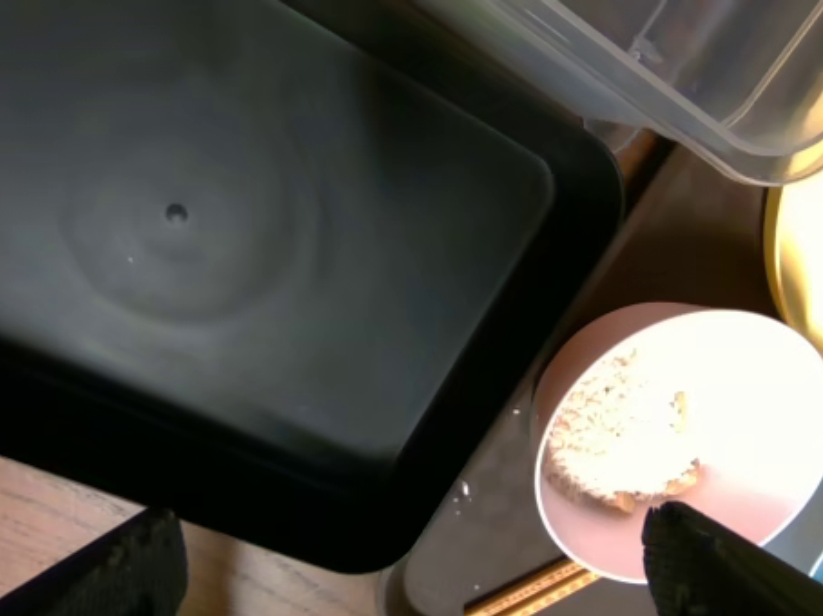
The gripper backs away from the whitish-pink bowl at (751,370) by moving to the left.
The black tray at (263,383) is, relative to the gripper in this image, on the left.
